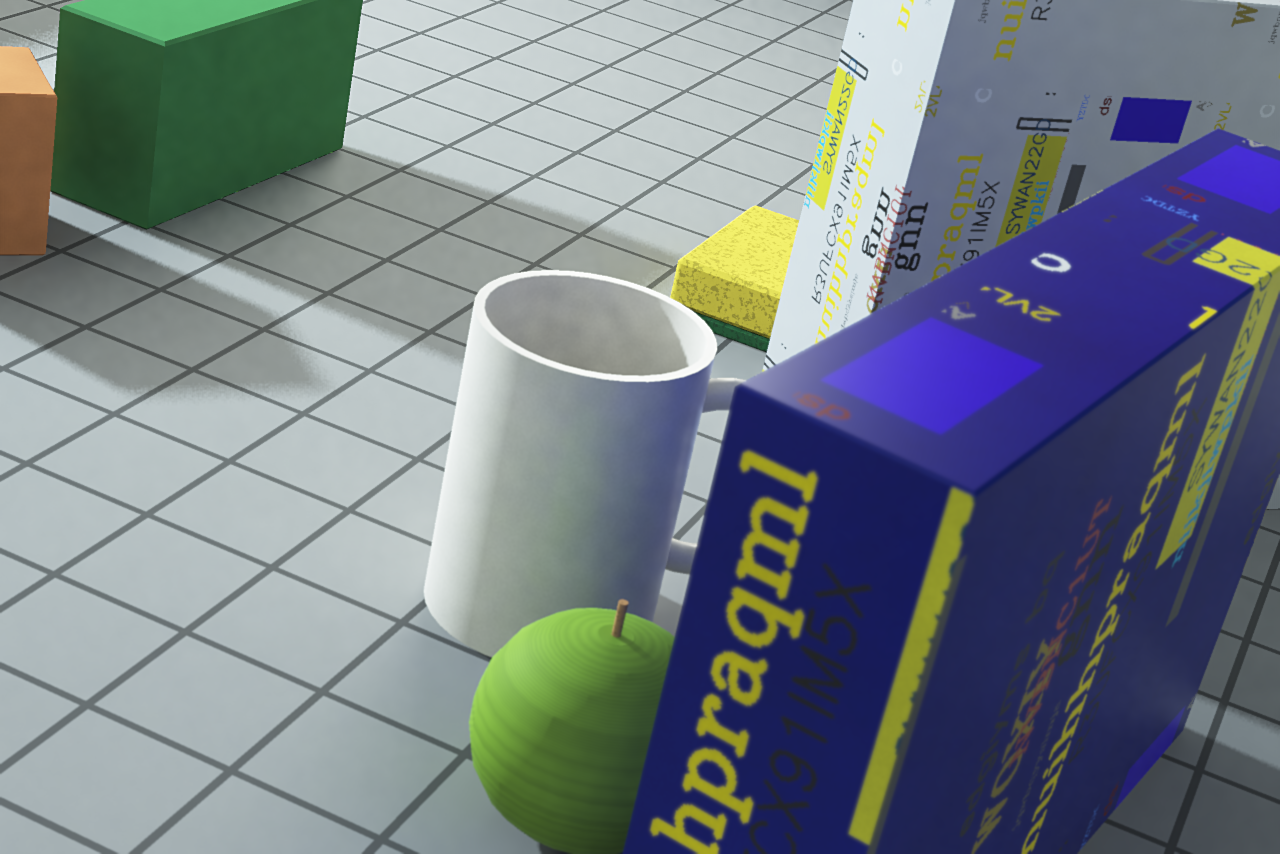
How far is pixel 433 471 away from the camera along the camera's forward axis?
74.3 cm

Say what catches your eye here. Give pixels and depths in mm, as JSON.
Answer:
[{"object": "block", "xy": [195, 98], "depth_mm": 869}]

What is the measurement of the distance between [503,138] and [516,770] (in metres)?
0.56

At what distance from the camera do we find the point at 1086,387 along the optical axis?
437mm

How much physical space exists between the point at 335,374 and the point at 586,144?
31.0 cm

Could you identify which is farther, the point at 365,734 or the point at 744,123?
the point at 744,123

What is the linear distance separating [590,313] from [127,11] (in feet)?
0.98

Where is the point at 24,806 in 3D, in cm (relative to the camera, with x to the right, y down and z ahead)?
(-15.7, 9.7, 54.7)

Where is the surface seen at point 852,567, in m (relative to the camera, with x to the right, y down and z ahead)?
(0.040, 0.026, 0.403)

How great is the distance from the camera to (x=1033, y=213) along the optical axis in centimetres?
72.5

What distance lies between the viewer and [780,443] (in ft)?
1.33

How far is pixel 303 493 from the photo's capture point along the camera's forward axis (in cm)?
71.2

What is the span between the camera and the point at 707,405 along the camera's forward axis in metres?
0.65

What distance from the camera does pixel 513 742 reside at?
546 millimetres

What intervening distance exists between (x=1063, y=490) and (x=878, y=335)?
0.160ft

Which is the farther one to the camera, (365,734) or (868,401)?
(365,734)

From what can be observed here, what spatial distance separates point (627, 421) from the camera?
612mm

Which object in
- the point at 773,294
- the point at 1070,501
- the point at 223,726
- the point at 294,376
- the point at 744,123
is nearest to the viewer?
the point at 1070,501
